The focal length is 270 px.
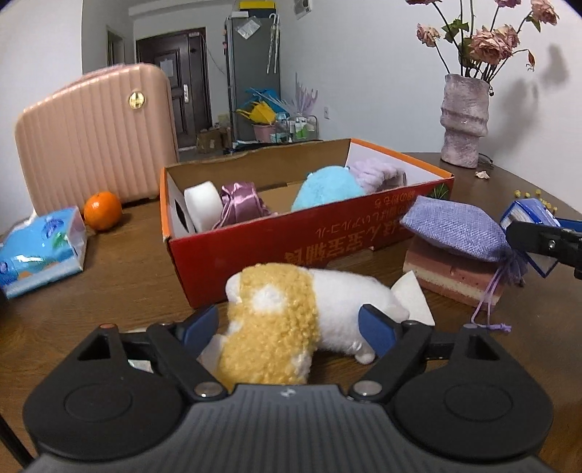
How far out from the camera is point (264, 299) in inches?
5.98

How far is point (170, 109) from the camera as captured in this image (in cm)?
39.5

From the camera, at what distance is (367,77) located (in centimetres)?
121.6

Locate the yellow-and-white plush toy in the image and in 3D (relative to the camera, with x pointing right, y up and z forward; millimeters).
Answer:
(291, 320), at (1, -42, 144)

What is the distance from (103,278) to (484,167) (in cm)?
87.1

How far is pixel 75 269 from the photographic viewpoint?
0.824 ft

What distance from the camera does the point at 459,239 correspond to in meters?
0.184

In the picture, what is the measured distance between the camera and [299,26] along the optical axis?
1801mm

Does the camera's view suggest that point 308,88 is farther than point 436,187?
Yes

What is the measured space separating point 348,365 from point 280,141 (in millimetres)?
2259

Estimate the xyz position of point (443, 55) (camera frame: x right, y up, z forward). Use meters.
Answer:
(0.571, 0.698, 0.707)

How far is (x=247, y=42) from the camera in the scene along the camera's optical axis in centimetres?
227.6

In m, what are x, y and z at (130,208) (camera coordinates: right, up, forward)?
(-0.274, 0.061, 0.409)

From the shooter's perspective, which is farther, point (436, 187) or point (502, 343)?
point (436, 187)

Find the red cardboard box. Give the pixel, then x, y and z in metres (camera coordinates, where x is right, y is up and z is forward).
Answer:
(291, 233), at (0.001, 0.008, 0.216)

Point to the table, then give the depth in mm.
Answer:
(126, 277), 255 mm

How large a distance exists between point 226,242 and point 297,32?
8.211 feet

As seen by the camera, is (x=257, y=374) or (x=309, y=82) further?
(x=309, y=82)

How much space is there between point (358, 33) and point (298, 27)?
1026mm

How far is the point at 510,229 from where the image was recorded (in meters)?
0.134
